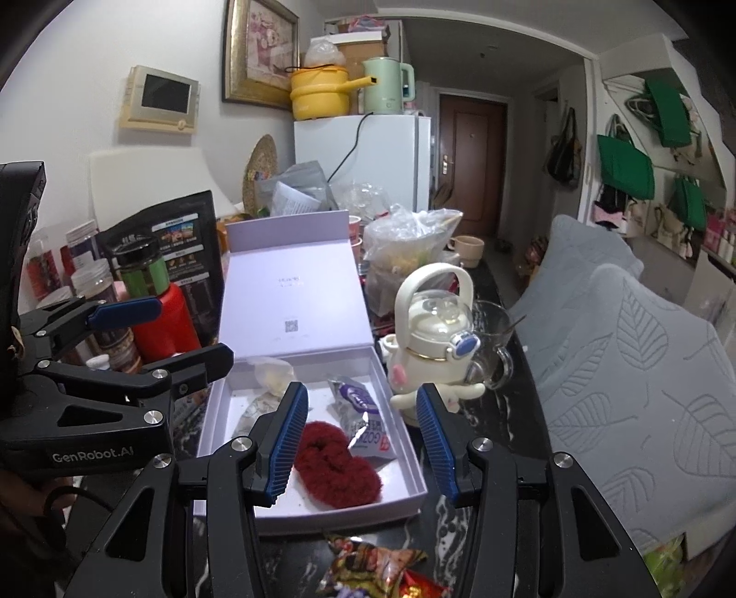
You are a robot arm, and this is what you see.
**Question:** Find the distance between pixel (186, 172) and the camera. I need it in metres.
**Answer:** roughly 0.528 m

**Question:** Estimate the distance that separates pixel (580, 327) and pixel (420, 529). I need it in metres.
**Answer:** roughly 0.405 m

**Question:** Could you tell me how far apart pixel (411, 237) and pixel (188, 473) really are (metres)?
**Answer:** roughly 0.451 m

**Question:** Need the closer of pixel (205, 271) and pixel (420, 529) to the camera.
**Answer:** pixel (420, 529)

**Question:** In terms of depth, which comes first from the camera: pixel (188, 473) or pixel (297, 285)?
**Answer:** pixel (188, 473)

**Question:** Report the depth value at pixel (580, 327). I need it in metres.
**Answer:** roughly 0.383 m

